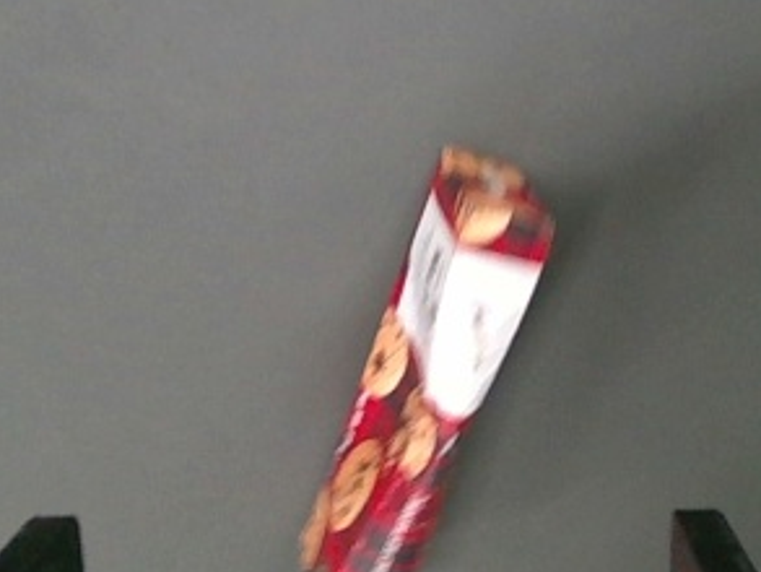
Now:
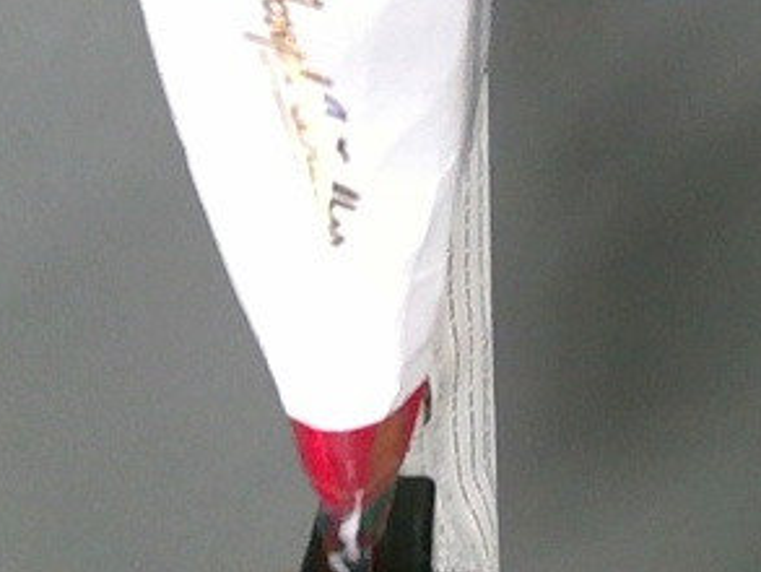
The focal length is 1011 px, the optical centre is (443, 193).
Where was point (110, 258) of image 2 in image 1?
out of view
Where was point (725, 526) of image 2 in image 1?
[737, 197]
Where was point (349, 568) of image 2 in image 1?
on the gripper
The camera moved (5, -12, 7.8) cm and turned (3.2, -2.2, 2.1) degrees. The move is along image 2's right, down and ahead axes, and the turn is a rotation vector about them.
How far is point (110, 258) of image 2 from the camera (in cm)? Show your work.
In image 1: out of view, so can't triangulate
Estimated depth ≈ 39.7 cm
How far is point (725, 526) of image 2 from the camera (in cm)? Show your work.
In image 1: (737, 197)
Lens distortion: small
Corrected for the turn = (737, 197) rotated by (-3.2, 2.2, -2.1) degrees = (781, 242)
Disparity in y = 242 − 526 = -284 px
Pixels from centre = 242 − 193 = 49 px
Depth = (focal length × move down − pixels from centre × move ahead) / disparity = (1011 × (-12) − 49 × 7.8) / (-284) = (-12132 − 382.2) / (-284) = -12514.2 / (-284) = 44.1 cm
